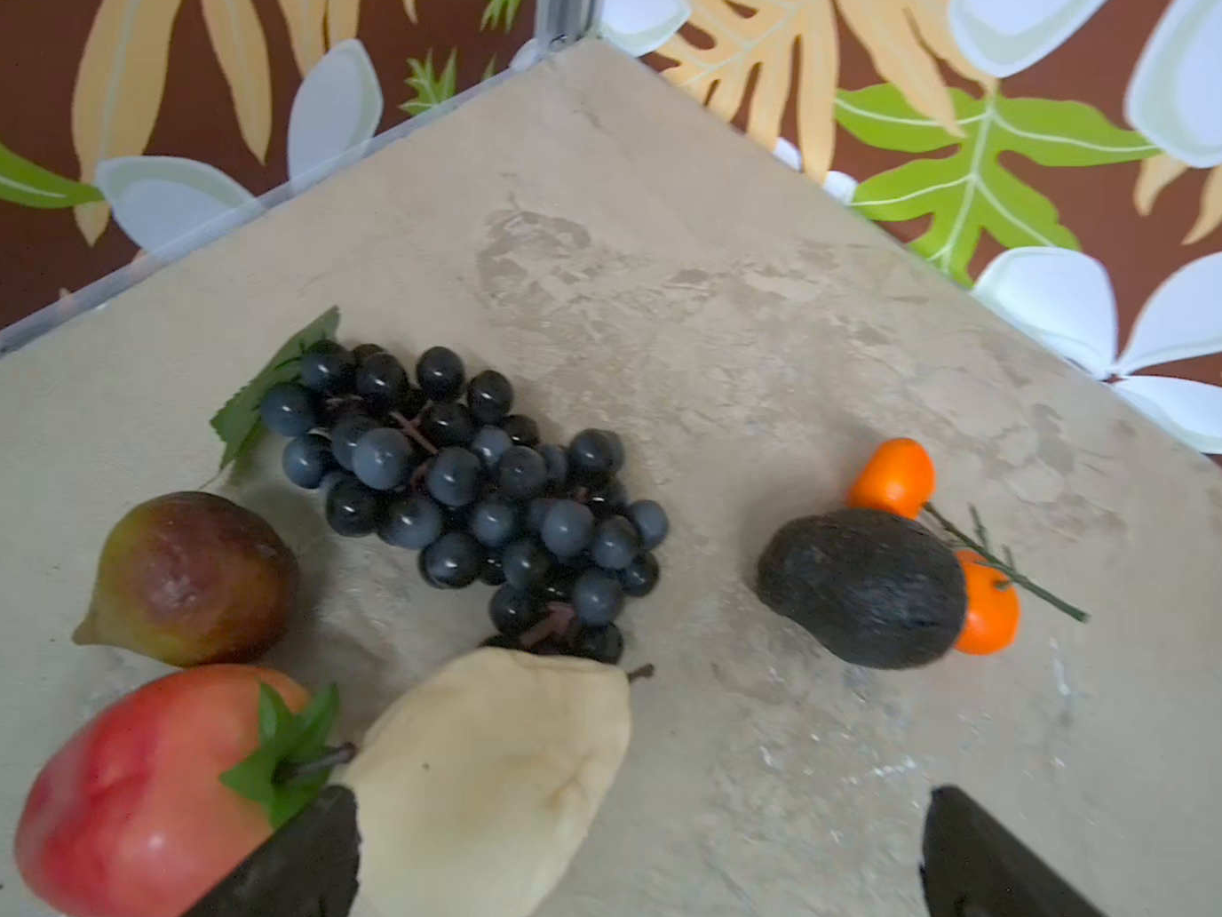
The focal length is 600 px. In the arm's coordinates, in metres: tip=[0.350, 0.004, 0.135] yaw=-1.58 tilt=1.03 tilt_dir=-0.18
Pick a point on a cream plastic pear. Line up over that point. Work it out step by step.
Cream plastic pear: at (482, 792)
Where the gripper would land: (559, 849)
Offset right in the picture ≈ -0.021 m
Offset up in the picture ≈ 0.012 m
Picture right, in the arm's axes = (cos(yaw), sin(yaw)) = (cos(-1.58), sin(-1.58)) = (-0.009, -1.000)
Picture up, in the arm's axes = (-sin(yaw), cos(yaw)) = (1.000, -0.009)
Move = offset right × picture right + offset up × picture up = -0.021 × (-0.009, -1.000) + 0.012 × (1.000, -0.009) = (0.012, 0.021) m
Target = tip + move = (0.350, 0.004) + (0.012, 0.021) = (0.362, 0.025) m
Distance to move = √(0.012² + 0.021²) = 0.024 m
Lined up before moving (within 0.02 m)? 0.024 ≥ 0.02, so no
